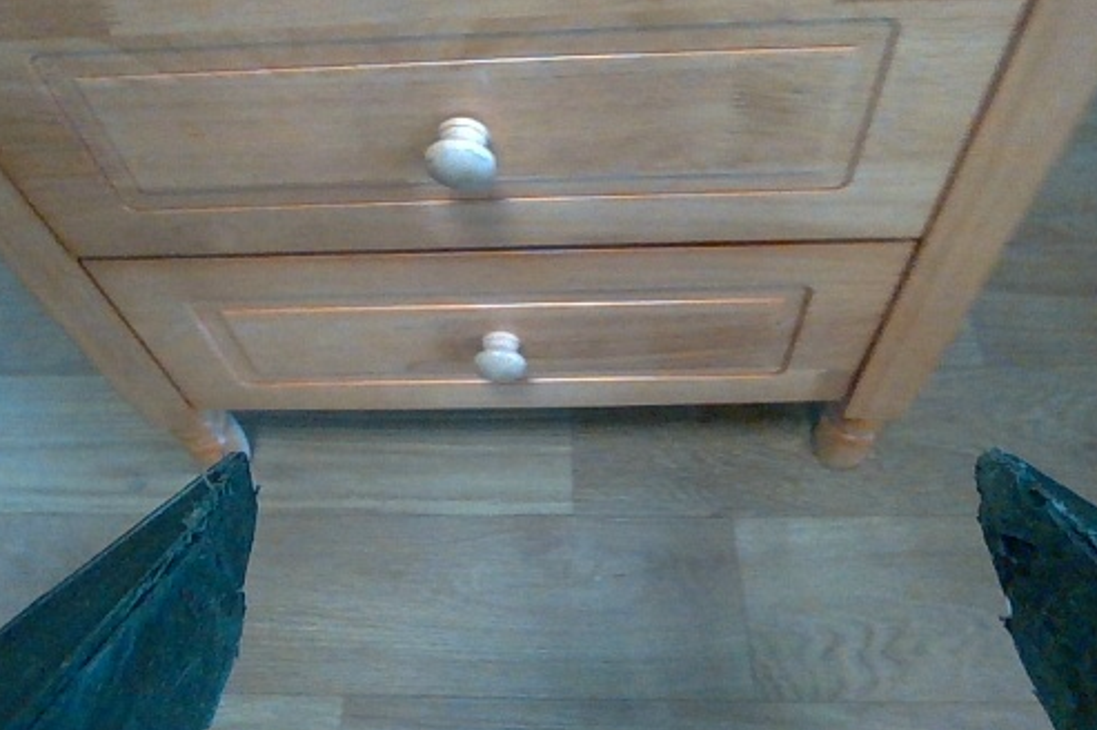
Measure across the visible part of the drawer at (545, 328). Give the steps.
True size ≈ 36.4 cm
Edges: (142, 337), (877, 321)
Size in the image = √((877 − 142)² + (337 − 321)²) = 735 px
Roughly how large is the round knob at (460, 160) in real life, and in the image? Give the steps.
True size ≈ 2.5 cm
Edges: (460, 119), (460, 190)
Size in the image = 190 − 119 = 71 px
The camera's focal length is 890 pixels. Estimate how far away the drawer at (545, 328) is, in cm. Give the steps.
Distance = focal length × true size ÷ size in the image = 890 × 36.4 ÷ 735 = 44.1 cm
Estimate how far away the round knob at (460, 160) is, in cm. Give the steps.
Distance = focal length × true size ÷ size in the image = 890 × 2.5 ÷ 71 = 31.3 cm
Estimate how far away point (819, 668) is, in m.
0.508
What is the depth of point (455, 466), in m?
0.597
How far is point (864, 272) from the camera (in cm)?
39.1
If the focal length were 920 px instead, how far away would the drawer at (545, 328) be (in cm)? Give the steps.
Distance = focal length × true size ÷ size in the image = 920 × 36.4 ÷ 735 = 45.6 cm
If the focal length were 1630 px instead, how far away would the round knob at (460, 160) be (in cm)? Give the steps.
Distance = focal length × true size ÷ size in the image = 1630 × 2.5 ÷ 71 = 57.4 cm
